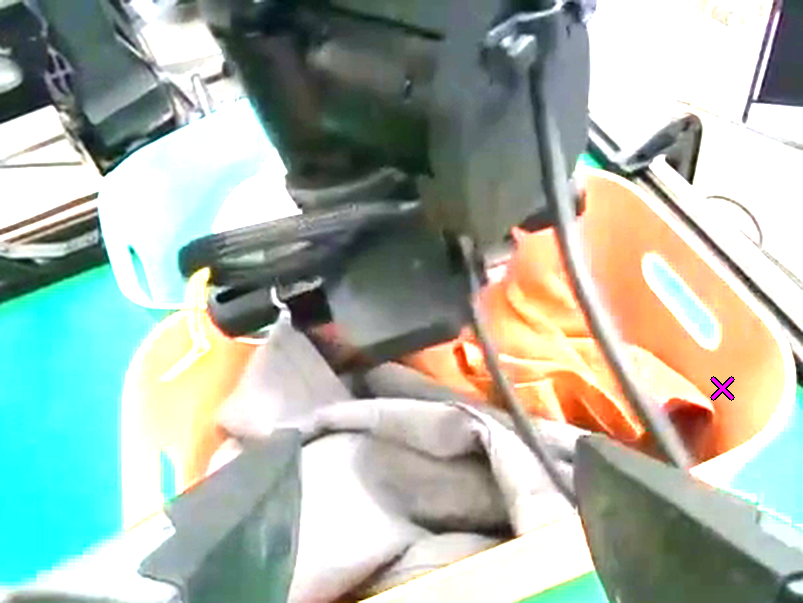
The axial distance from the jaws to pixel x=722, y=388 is 17.2 centimetres.
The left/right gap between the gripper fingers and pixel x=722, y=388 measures 15.0 centimetres right.
